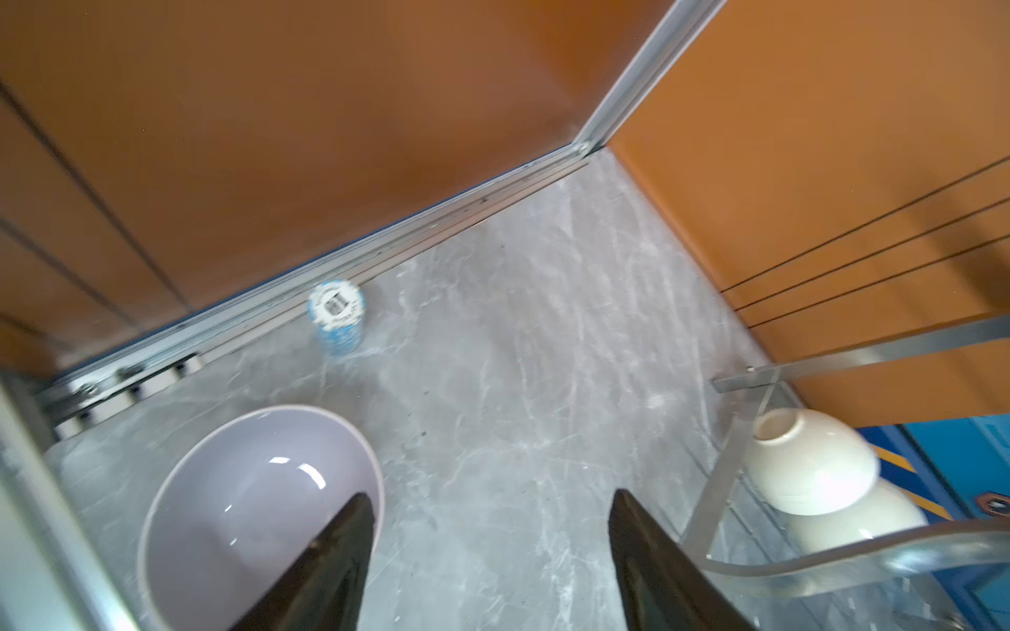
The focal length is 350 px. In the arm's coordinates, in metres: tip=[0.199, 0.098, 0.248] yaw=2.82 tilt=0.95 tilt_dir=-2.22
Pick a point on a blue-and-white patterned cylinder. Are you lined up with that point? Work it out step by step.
Blue-and-white patterned cylinder: at (334, 298)
Going straight down, the gripper lands at: (379, 488)
Error right in the image ≈ -0.056 m
Error up in the image ≈ 0.124 m
Image right, in the arm's axes = (cos(yaw), sin(yaw)) = (cos(2.82), sin(2.82)) = (-0.949, 0.316)
Image up, in the arm's axes = (-sin(yaw), cos(yaw)) = (-0.316, -0.949)
Move = error right × image right + error up × image up = -0.056 × (-0.949, 0.316) + 0.124 × (-0.316, -0.949) = (0.014, -0.135) m
New position = tip + move = (0.199, 0.098) + (0.014, -0.135) = (0.213, -0.037) m
Distance to move = √(0.014² + (-0.135)²) = 0.136 m
Lined up (within 0.02 m)? 0.136 ≥ 0.02, so no
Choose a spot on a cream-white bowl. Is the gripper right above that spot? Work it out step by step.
Cream-white bowl: at (811, 461)
Going straight down, the gripper lands at: (379, 488)
Error right in the image ≈ 0.396 m
Error up in the image ≈ 0.018 m
Image right, in the arm's axes = (cos(yaw), sin(yaw)) = (cos(2.82), sin(2.82)) = (-0.949, 0.316)
Image up, in the arm's axes = (-sin(yaw), cos(yaw)) = (-0.316, -0.949)
Move = error right × image right + error up × image up = 0.396 × (-0.949, 0.316) + 0.018 × (-0.316, -0.949) = (-0.381, 0.108) m
New position = tip + move = (0.199, 0.098) + (-0.381, 0.108) = (-0.182, 0.206) m
Distance to move = √((-0.381)² + 0.108²) = 0.396 m
Lined up (within 0.02 m)? 0.396 ≥ 0.02, so no
